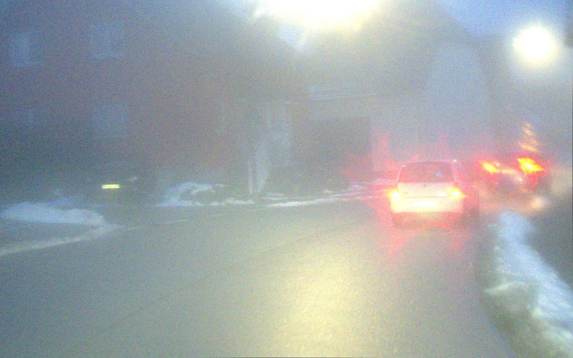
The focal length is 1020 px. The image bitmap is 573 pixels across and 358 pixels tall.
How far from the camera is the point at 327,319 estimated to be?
383 inches

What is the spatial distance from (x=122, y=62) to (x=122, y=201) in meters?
7.48

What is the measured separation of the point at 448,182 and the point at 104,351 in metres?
13.9

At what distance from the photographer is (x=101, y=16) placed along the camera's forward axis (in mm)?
36264

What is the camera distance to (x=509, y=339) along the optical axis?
8.83 meters

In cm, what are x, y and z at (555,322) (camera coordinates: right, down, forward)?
(235, 127, 887)

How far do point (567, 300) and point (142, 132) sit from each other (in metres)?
26.7

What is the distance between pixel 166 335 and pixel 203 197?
70.5 ft

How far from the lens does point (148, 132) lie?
35723 mm

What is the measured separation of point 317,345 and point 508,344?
1589mm

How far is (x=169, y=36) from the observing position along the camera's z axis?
116 feet

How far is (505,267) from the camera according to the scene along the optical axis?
13.1 m

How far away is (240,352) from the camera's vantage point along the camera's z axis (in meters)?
8.13

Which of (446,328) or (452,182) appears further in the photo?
(452,182)

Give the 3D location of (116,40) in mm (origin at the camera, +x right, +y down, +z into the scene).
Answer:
(-5985, -4770, 36323)

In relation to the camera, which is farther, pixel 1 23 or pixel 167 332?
pixel 1 23

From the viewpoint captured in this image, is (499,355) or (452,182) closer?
(499,355)

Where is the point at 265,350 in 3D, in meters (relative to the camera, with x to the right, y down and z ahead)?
(-0.16, 1.40, 8.22)

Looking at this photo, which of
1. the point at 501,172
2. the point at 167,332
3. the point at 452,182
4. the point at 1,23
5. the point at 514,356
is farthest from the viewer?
the point at 1,23

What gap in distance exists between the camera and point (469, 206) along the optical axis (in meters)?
21.1

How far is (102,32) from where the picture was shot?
36.4m

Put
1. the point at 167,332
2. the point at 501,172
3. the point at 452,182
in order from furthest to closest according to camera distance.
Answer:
1. the point at 501,172
2. the point at 452,182
3. the point at 167,332

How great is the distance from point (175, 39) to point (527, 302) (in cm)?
2601
